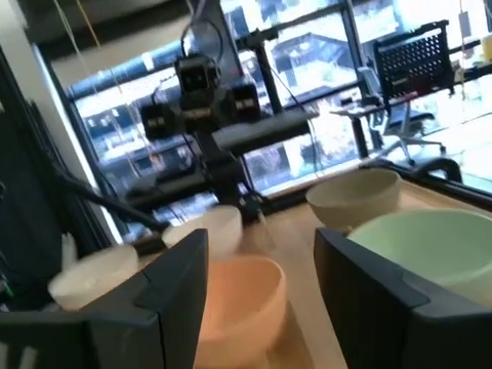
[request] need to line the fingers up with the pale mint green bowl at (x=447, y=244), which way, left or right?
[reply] Pretty sure it's right.
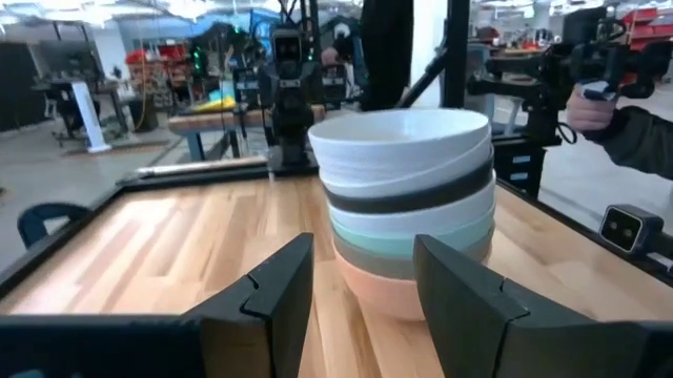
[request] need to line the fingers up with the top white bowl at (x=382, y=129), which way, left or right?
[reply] Pretty sure it's right.
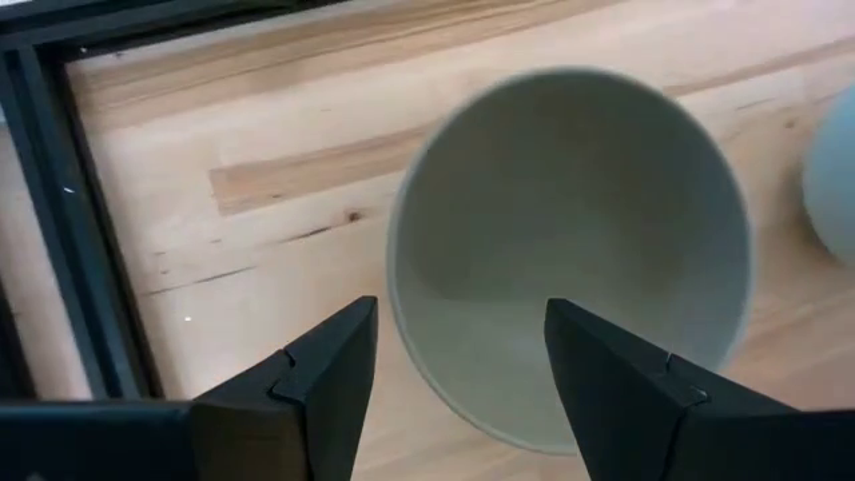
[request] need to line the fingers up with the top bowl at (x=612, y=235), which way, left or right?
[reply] Pretty sure it's right.
